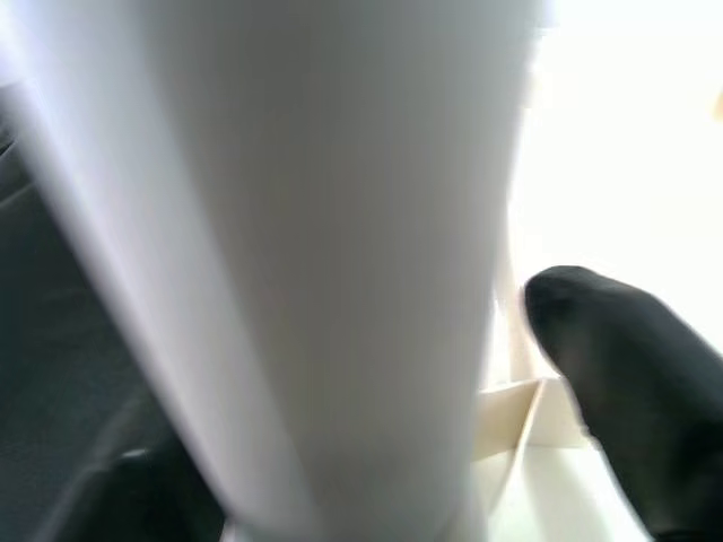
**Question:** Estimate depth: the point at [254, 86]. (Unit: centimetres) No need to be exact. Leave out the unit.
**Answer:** 4

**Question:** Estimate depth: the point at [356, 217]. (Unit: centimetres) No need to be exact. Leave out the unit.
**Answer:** 4

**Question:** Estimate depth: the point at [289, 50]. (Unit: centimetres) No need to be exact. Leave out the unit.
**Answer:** 4

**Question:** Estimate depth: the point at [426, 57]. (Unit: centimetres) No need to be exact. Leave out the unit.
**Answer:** 5

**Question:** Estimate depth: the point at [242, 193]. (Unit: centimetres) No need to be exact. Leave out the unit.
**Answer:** 4

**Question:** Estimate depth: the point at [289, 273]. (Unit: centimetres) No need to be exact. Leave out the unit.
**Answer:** 4

